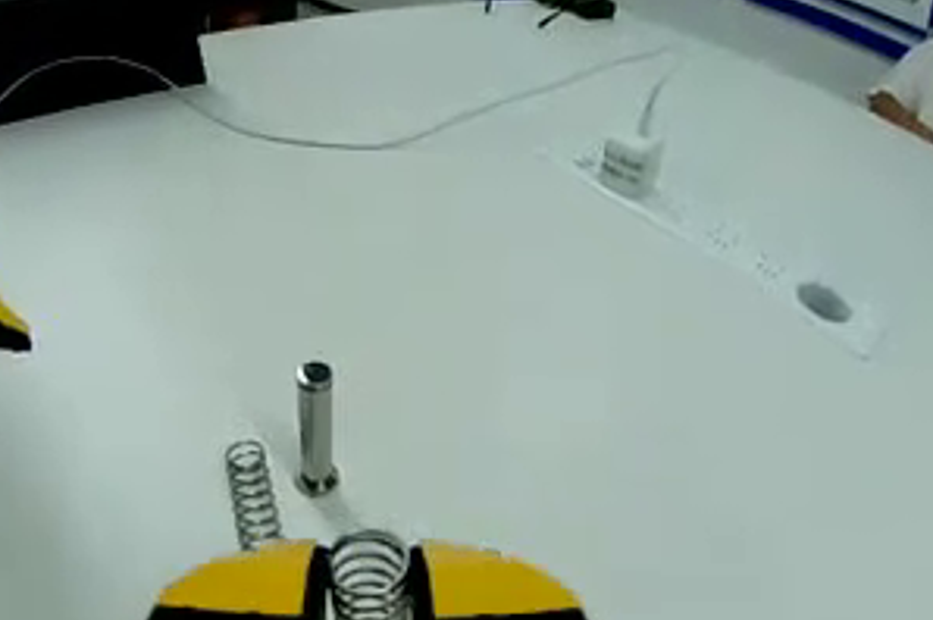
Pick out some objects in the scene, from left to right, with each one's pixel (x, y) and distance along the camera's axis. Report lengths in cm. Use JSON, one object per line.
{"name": "silver metal pin", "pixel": [314, 380], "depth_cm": 20.9}
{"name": "white power adapter", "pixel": [627, 167], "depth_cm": 43.4}
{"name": "white power strip", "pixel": [818, 299], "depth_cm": 35.0}

